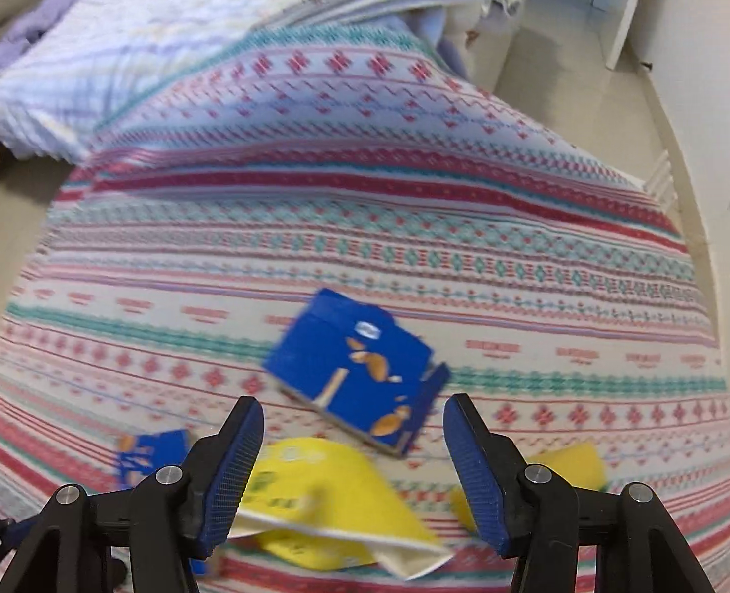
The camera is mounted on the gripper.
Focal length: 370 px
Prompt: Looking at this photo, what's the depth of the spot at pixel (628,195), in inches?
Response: around 11.7in

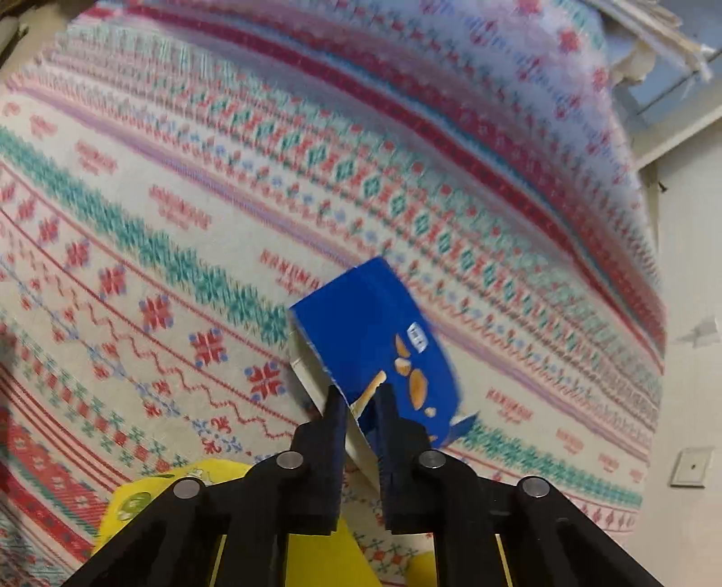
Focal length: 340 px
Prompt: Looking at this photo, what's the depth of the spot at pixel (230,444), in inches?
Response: around 5.0in

